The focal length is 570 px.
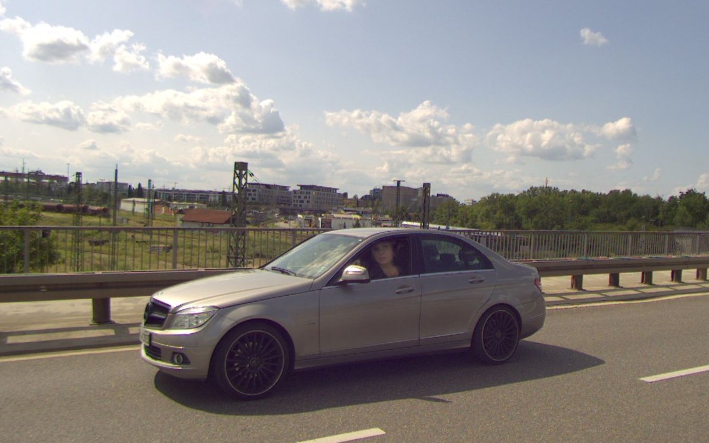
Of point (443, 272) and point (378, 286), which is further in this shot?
point (443, 272)

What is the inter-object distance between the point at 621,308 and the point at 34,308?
9379 millimetres

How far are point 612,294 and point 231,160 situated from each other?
1452 centimetres

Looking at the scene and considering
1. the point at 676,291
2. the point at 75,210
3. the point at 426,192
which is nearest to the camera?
the point at 676,291

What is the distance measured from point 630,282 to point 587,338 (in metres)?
6.36

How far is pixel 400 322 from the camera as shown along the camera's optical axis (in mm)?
5432

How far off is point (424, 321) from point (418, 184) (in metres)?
31.2

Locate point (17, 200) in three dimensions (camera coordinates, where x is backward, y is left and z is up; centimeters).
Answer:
(-2263, 1337, 80)

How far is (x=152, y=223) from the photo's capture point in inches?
403

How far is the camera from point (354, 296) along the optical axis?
5.25m

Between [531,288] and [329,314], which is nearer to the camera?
[329,314]

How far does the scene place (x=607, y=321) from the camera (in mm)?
8679

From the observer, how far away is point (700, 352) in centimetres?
662

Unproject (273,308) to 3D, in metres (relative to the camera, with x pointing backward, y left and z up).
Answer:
(-4.89, 0.69, -0.71)

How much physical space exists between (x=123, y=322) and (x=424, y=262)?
13.1 feet

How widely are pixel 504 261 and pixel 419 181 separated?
1191 inches

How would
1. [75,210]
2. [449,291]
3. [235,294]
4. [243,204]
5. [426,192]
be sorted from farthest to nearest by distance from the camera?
1. [75,210]
2. [426,192]
3. [243,204]
4. [449,291]
5. [235,294]

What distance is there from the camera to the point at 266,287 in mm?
5038

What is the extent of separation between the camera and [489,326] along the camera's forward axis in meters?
6.11

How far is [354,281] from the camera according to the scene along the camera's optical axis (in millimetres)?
5337

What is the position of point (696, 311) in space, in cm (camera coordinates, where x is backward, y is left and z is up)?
(-984, -585, -147)

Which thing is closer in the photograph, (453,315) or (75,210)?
(453,315)

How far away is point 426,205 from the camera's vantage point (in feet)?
121
